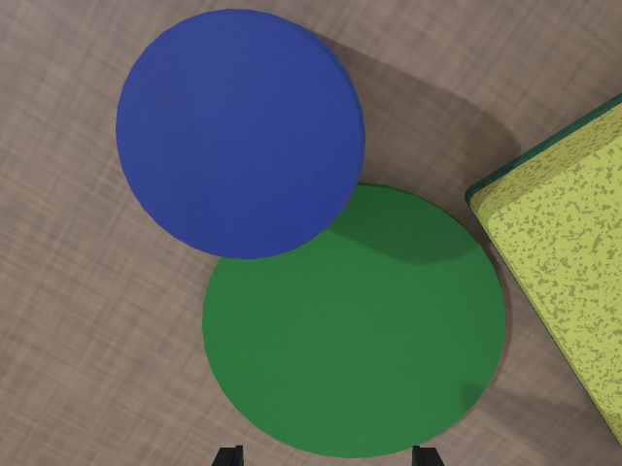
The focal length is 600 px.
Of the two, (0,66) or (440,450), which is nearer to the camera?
(0,66)

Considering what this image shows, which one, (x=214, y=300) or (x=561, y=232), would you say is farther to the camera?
(x=214, y=300)

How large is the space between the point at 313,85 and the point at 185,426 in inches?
5.28

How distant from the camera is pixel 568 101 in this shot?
0.160 meters

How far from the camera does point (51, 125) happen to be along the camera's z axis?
6.56 inches

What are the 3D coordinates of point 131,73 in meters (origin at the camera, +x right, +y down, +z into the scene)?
(-0.032, -0.029, 0.107)

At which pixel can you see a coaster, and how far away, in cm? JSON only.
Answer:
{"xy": [359, 329], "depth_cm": 17.8}

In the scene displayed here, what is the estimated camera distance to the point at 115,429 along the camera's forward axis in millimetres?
197

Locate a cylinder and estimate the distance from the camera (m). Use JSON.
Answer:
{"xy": [240, 133], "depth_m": 0.109}

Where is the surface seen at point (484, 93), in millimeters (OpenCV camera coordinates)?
(47, -37, 160)

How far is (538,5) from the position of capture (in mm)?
153

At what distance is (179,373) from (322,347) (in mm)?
47

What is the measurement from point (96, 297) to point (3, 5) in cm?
8.5

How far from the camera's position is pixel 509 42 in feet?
0.511

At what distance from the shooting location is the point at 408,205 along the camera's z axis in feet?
0.545

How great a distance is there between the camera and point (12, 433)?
199 mm

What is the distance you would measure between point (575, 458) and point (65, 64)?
0.197 metres

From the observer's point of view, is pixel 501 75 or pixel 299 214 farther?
pixel 501 75

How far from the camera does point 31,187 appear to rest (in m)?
0.172
